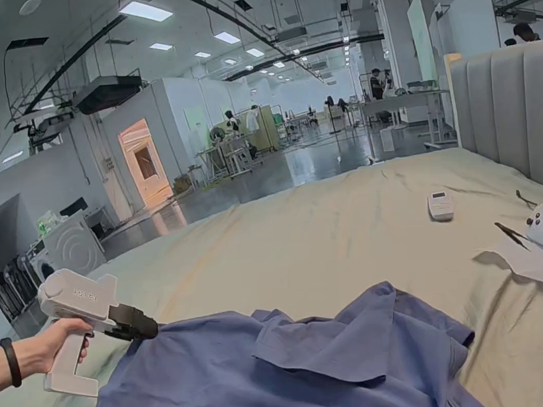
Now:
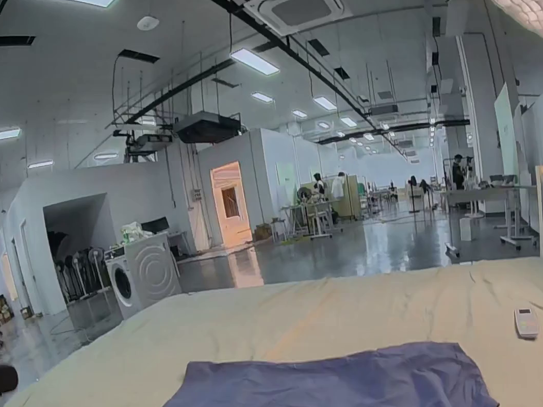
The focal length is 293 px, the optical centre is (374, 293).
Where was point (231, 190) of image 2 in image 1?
[143, 150]
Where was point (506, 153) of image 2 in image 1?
[423, 59]
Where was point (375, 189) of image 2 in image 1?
[292, 116]
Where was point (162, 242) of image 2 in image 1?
[78, 221]
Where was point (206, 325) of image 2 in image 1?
[121, 285]
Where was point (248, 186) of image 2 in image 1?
[159, 141]
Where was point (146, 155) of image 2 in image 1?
[50, 140]
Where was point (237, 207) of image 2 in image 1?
[153, 165]
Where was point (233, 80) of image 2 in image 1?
[127, 37]
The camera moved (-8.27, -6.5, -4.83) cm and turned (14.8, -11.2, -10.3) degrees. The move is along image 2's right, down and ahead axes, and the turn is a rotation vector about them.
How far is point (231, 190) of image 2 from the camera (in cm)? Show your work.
Same point in image 1: (143, 150)
Lens distortion: too large to triangulate
Depth by eye ≈ 698.7 cm
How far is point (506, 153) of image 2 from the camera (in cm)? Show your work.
Same point in image 1: (423, 59)
Lens distortion: too large to triangulate
Depth by eye ≈ 368.9 cm
